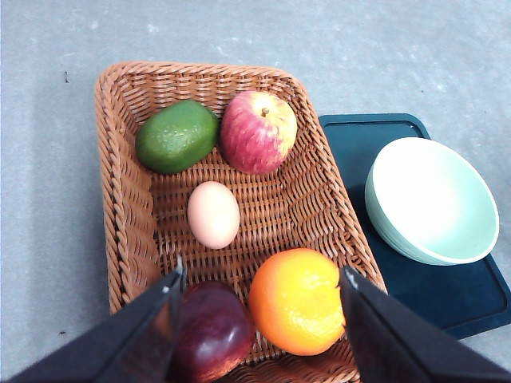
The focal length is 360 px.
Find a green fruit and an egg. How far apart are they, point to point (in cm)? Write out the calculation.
Green fruit: at (177, 136), depth ≈ 30.6 cm
Egg: at (213, 214), depth ≈ 29.6 cm
Difference in the image plane ≈ 7.3 cm
Depth difference = 30.6 - 29.6 = 1.0 cm
Distance = √(difference in the image plane² + depth difference²) = √(7.3² + 1.0²) = 7.4 cm
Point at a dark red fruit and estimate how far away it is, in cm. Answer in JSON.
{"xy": [211, 330], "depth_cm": 23.1}
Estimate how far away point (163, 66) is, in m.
0.338
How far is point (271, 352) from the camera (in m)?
0.293
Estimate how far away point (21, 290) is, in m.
0.276
